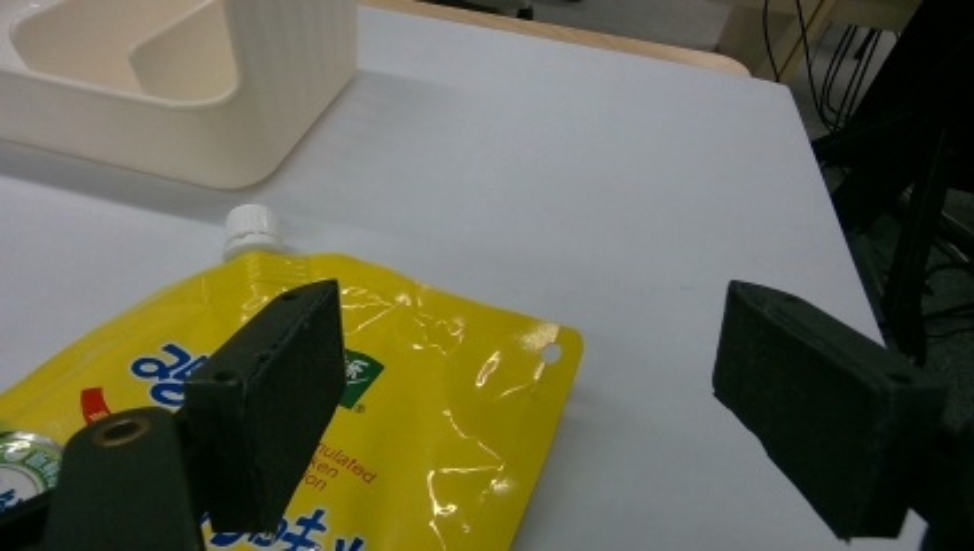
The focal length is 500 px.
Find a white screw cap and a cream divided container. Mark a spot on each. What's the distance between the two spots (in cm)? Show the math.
White screw cap: pixel (251, 221), depth ≈ 18.3 cm
Cream divided container: pixel (173, 88), depth ≈ 19.3 cm
Offset across the image ≈ 6.4 cm
Depth offset = 19.3 − 18.3 = 1.0 cm
Straight-line distance = √(offset across the image² + depth offset²) = √(6.4² + 1.0²) = 6.5 cm
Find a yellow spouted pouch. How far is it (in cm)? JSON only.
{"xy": [460, 368], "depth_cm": 16.0}
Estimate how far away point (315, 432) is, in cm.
8.3
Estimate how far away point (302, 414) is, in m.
0.08
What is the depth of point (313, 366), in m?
0.08
